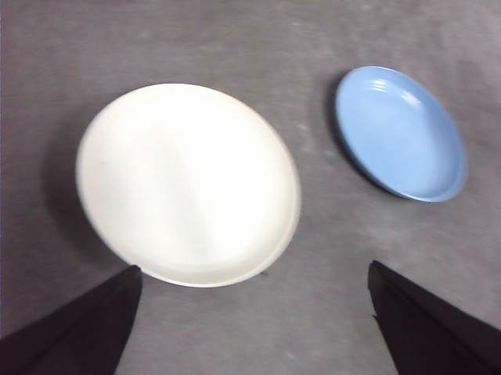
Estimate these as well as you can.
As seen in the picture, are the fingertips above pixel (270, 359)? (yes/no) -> yes
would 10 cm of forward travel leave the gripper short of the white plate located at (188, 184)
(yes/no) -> yes
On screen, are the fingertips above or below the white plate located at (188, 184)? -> below
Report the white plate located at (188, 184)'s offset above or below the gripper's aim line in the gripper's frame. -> down by 4.8 cm
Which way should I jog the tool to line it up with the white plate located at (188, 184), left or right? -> left
